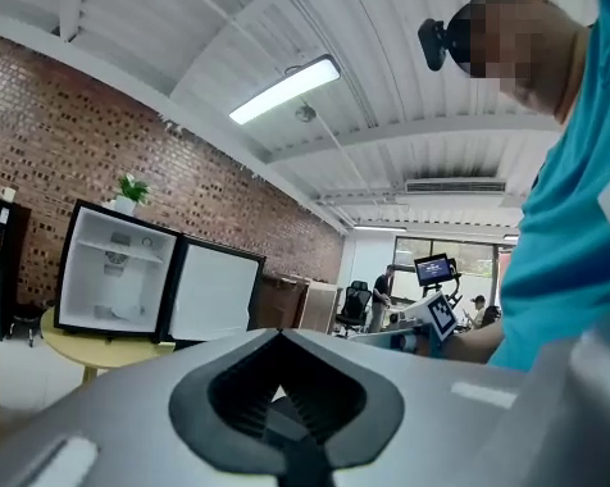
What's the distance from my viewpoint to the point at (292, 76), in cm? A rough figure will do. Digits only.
127
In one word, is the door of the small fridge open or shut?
Open
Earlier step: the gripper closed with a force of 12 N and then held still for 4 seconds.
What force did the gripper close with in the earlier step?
12 N
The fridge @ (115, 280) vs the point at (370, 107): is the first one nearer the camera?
yes
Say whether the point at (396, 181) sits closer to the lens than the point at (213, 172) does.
no
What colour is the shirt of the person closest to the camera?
Bright blue
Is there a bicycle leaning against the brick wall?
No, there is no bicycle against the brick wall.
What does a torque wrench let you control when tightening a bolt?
It lets you control how much turning force is applied to the bolt.
